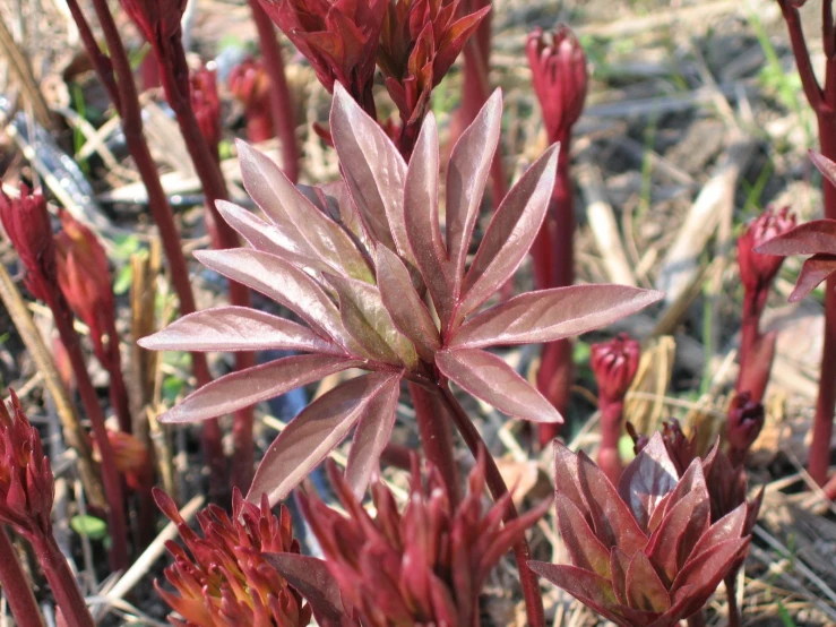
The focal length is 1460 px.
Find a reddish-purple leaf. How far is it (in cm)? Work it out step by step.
Location: (553, 315)
Edges: (454, 335), (660, 292)
Size in the image = √((660 − 454)² + (335 − 292)²) = 210 px
Real size ≈ 5.3 cm
Depth = focal length × real size / size in the image = 1460 × 5.3 / 210 = 36.8 cm
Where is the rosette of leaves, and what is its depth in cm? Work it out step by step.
Location: (380, 292)
Edges: (163, 419), (543, 215)
Size in the image = √((543 − 163)² + (419 − 215)²) = 431 px
Real size ≈ 11.2 cm
Depth = focal length × real size / size in the image = 1460 × 11.2 / 431 = 37.9 cm
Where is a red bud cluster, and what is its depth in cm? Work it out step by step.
Location: (558, 78)
Edges: (558, 26), (565, 140)
Size in the image = √((565 − 558)² + (140 − 26)²) = 114 px
Real size ≈ 4.1 cm
Depth = focal length × real size / size in the image = 1460 × 4.1 / 114 = 52.5 cm
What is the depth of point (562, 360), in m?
0.577
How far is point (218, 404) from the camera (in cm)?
37.6
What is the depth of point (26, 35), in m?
0.707
